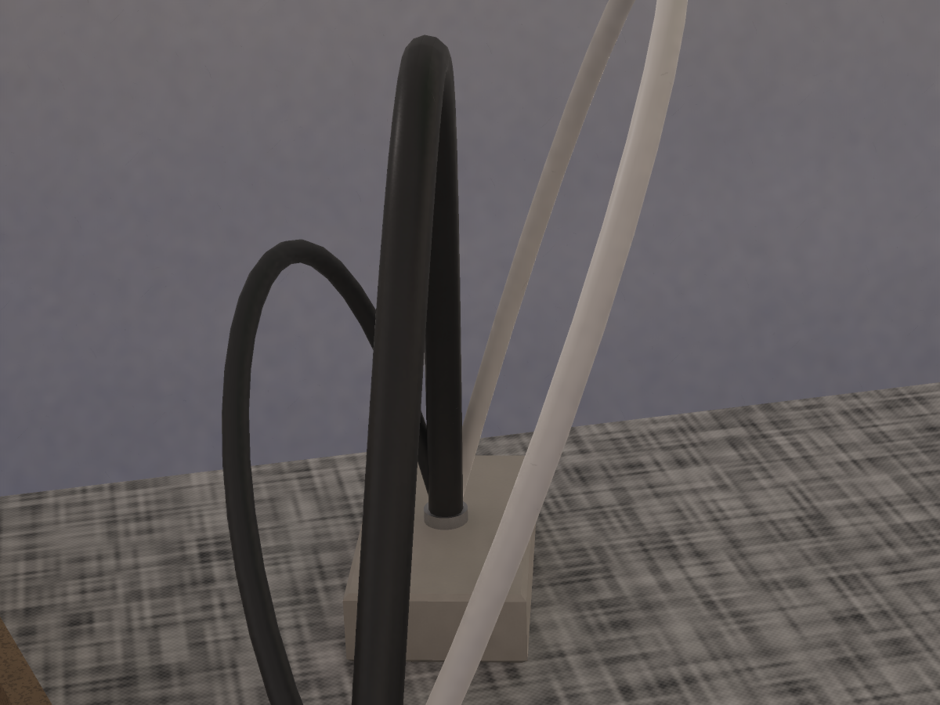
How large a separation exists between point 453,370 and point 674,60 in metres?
0.229

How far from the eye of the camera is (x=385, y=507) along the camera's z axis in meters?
0.448

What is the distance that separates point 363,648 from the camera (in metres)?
0.448

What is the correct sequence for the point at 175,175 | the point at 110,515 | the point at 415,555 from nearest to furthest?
the point at 415,555, the point at 110,515, the point at 175,175

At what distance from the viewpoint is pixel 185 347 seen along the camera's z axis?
1.075 m

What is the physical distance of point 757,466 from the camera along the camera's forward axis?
2.615ft

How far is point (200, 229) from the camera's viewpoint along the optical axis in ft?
3.444

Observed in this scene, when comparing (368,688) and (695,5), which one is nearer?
(368,688)

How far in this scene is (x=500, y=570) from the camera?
0.424 metres

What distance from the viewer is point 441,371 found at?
652 mm

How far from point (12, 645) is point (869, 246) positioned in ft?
2.432

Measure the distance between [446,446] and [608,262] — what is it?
0.848ft

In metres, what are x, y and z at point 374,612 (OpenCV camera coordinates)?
(-0.023, 0.064, 0.447)

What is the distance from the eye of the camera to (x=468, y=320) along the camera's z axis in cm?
110.8

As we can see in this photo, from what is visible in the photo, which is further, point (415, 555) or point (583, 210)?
point (583, 210)

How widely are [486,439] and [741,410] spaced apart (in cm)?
12.2

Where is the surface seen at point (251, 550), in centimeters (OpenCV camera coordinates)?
(-5.7, 5.2, 47.9)

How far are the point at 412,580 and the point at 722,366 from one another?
0.538 metres

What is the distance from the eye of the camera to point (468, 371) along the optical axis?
3.676ft

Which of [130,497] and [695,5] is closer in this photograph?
[130,497]

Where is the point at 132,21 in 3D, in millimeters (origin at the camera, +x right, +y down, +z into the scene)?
(-185, -181, 997)

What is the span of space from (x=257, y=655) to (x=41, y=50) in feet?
1.986

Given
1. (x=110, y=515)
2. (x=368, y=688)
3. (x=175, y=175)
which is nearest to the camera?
(x=368, y=688)
